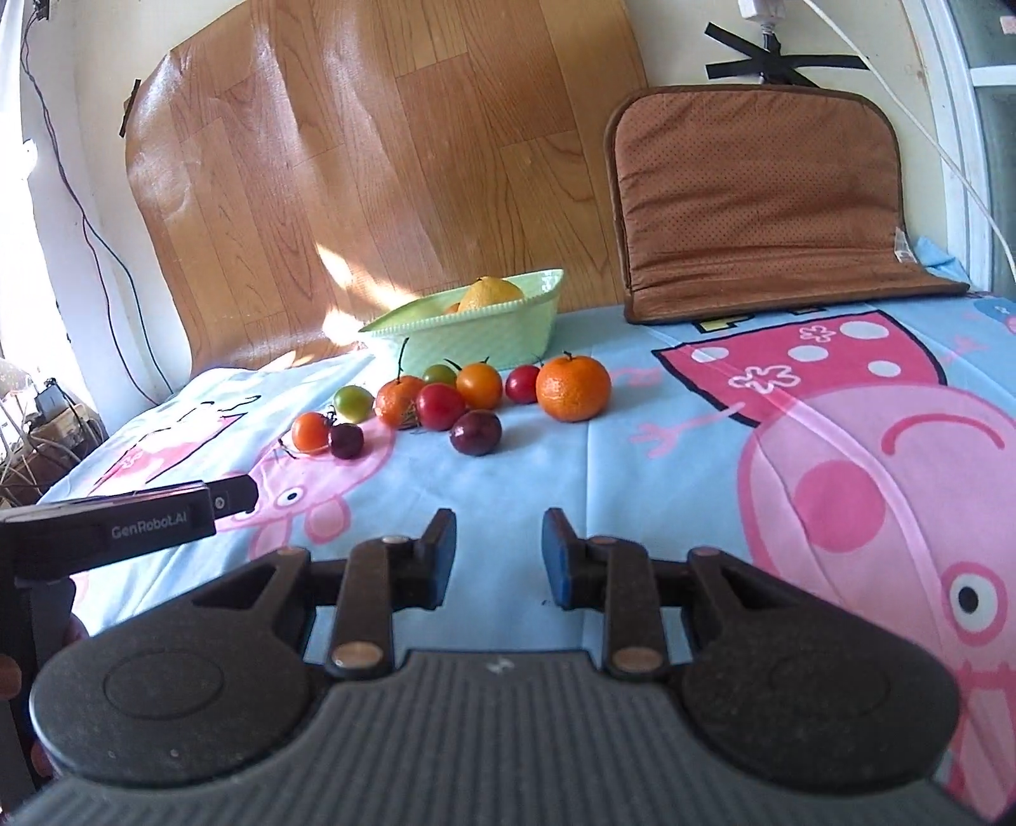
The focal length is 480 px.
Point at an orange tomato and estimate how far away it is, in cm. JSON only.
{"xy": [477, 382], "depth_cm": 30.4}
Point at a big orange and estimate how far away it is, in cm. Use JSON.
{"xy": [573, 385], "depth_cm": 25.3}
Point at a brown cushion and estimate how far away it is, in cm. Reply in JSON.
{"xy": [753, 199], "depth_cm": 43.3}
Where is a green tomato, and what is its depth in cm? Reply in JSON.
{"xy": [354, 405], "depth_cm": 34.1}
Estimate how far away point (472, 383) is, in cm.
30.5
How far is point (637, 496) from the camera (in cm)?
19.2
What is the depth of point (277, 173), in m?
0.53
